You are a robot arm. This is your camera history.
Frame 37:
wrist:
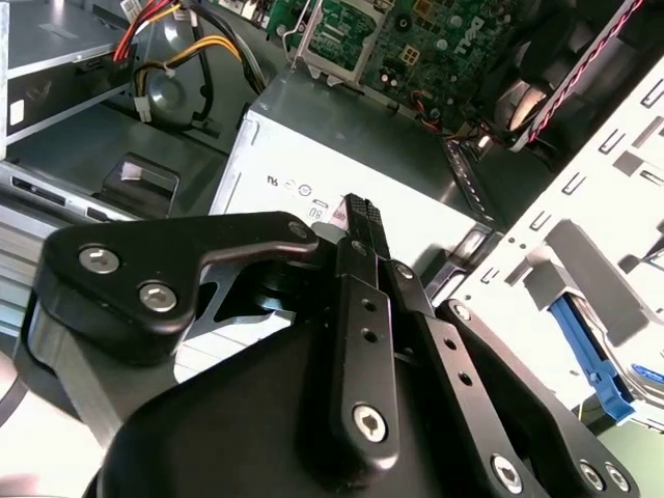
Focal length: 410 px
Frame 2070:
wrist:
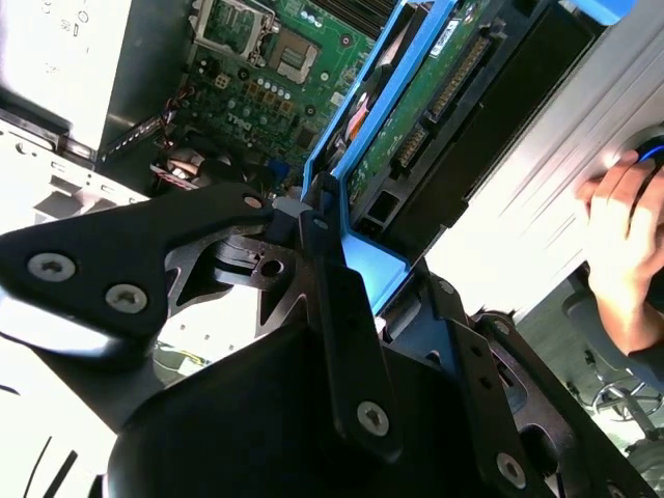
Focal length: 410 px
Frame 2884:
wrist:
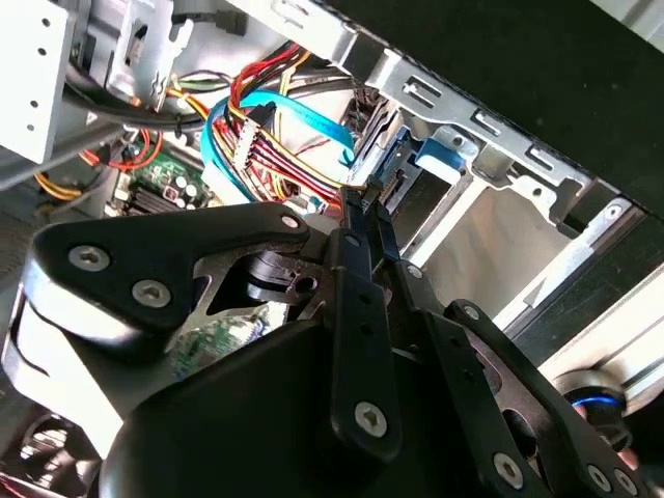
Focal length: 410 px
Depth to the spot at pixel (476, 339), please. That's 112mm.
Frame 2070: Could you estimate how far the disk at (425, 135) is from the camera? Roughly 118mm.
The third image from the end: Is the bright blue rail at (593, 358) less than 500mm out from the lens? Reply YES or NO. YES
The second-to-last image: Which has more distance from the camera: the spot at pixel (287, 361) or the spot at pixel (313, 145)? I think the spot at pixel (313, 145).
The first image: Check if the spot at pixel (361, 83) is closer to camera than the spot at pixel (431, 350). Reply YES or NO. NO
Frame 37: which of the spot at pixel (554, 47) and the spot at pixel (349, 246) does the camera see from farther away I'd go with the spot at pixel (554, 47).
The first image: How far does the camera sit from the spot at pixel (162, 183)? Close to 217mm.
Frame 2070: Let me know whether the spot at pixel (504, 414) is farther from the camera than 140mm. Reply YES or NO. NO
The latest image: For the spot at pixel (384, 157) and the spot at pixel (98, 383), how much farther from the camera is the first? Approximately 97mm.
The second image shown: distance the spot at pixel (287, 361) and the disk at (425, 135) ~76mm
